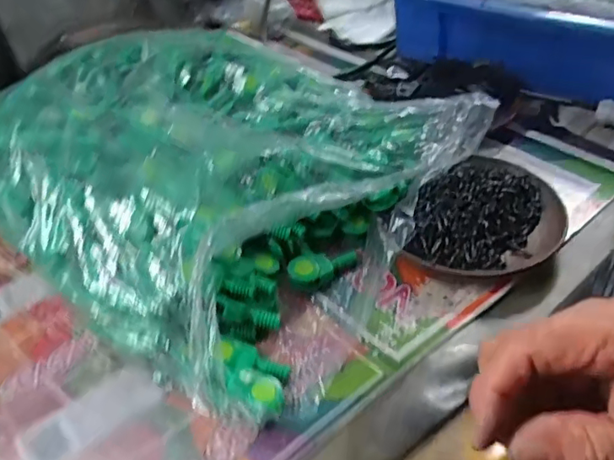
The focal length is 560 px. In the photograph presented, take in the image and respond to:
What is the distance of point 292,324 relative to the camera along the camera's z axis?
31.9 cm

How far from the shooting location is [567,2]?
445 mm

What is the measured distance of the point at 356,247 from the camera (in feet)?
1.19

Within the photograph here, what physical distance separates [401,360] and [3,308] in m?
0.25

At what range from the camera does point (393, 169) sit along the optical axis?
34.5 centimetres

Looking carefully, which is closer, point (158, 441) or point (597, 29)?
point (158, 441)

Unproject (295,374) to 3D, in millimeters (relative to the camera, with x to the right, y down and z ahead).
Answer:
(-6, 75, 292)

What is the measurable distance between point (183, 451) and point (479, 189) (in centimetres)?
22.6

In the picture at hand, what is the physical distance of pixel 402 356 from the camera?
0.957ft

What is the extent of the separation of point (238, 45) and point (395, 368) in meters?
0.30

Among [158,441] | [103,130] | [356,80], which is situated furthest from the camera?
[356,80]

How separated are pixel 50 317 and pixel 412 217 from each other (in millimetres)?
228

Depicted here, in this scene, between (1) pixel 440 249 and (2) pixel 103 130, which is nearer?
(1) pixel 440 249

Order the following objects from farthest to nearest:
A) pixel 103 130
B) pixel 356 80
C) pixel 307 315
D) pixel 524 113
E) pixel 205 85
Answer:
pixel 356 80 > pixel 524 113 > pixel 205 85 > pixel 103 130 > pixel 307 315

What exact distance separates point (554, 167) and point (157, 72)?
0.985ft

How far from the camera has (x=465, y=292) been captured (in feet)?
1.06

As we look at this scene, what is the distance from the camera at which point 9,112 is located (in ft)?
1.25

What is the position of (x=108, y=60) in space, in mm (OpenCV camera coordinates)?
(-155, -132, 428)

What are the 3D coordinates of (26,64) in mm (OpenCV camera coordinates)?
(-346, -205, 677)

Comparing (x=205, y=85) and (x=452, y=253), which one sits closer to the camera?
(x=452, y=253)

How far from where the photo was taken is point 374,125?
363 mm

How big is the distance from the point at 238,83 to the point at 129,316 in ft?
0.66

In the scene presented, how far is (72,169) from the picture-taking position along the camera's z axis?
34.5 cm
